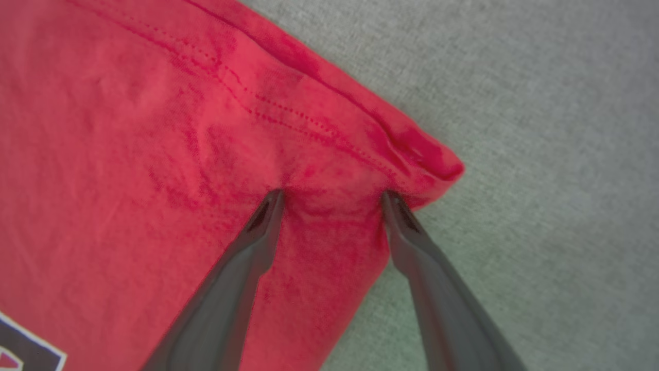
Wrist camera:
Give me the range from the camera to the surface at (x=185, y=56). Report lengths in inches. No need to be exact.
About 4 in.
distance camera the surface at (x=472, y=205)
Report lengths in inches. No need to be exact.
Roughly 4 in from the viewpoint.
Depth estimate for the surface at (x=181, y=69), please. Report lengths in inches. No need to be exact.
The surface at (x=181, y=69) sits about 4 in away.
